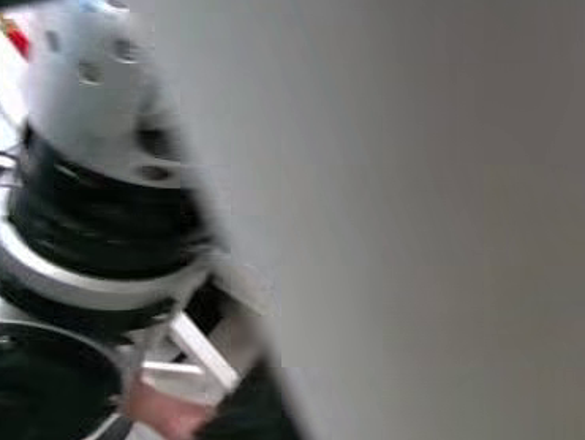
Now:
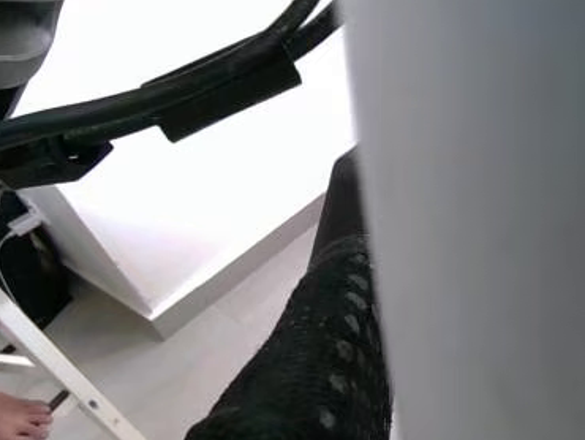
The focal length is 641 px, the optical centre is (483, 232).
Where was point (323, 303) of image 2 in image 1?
on the gripper
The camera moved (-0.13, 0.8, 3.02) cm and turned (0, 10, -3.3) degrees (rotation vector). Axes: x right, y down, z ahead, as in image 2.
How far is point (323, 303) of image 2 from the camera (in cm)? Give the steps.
Match in image 1: it moves with the camera, so can't triangulate
Depth by eye ≈ 7.3 cm
